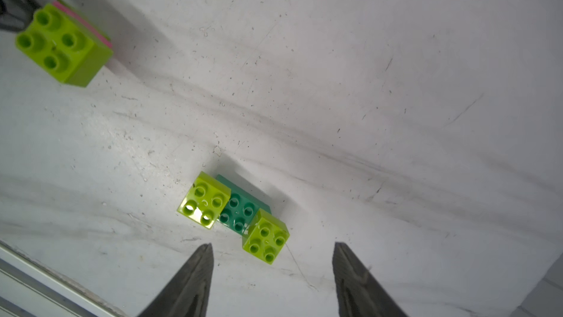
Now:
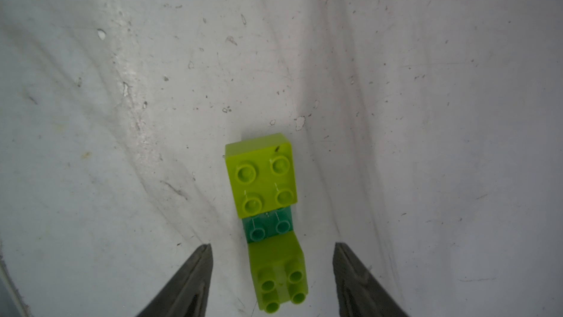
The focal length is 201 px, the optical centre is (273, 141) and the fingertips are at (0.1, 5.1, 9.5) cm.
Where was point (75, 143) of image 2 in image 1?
[132, 256]
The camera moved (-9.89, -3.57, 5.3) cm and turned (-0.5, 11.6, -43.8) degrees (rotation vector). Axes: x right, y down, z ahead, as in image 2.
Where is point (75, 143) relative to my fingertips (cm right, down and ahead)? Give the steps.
In image 1: (132, 256)
Lens distortion: small, but non-square pixels can throw off triangulation
Estimated depth ≈ 10.9 cm
Right of the camera = (x - centre x) × depth / focal length = (75 - 273) × 10.9 / 201 = -10.7 cm
Down from the camera = (y - centre y) × depth / focal length = (143 - 141) × 10.9 / 201 = 0.1 cm
Offset = (right, down, depth) - fingertips = (-10.7, 0.1, 10.9) - (0.1, 5.1, 9.5) = (-10.8, -5.0, 1.4) cm
Between the fingers? no
